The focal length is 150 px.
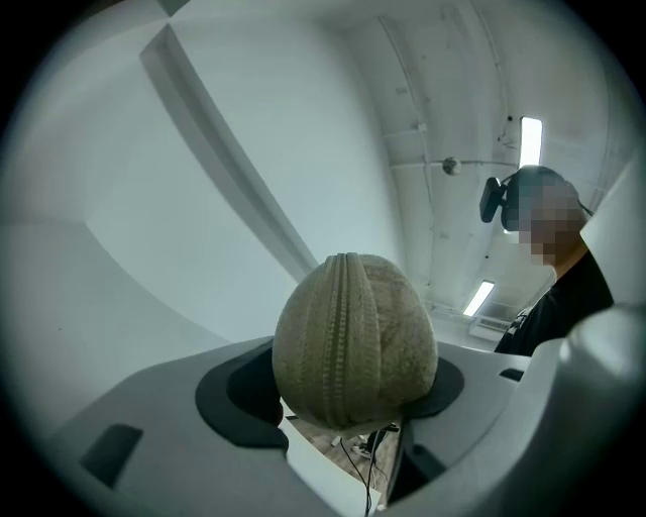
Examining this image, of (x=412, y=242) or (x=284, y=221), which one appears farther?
(x=412, y=242)

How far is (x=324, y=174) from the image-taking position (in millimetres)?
912

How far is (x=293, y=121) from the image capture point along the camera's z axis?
2.204 feet

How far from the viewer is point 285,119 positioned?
0.634 m

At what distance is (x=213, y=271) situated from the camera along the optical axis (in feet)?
2.174

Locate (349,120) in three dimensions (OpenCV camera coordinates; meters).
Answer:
(0.172, -1.127, 1.004)

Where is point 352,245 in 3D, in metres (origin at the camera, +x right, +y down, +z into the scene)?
(0.204, -0.098, 1.285)

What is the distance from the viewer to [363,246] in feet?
4.692

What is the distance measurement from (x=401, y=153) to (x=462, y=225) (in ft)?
4.649

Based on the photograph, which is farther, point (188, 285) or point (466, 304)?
point (466, 304)

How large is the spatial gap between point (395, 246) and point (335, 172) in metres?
1.567

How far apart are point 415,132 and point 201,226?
6.740 feet

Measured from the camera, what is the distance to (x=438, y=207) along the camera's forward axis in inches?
73.68

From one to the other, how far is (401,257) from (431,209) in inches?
38.54

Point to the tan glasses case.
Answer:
(400, 334)

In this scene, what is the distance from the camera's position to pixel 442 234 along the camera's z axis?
2144 mm

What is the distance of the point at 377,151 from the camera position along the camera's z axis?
1.385 m

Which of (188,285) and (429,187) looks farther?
(429,187)
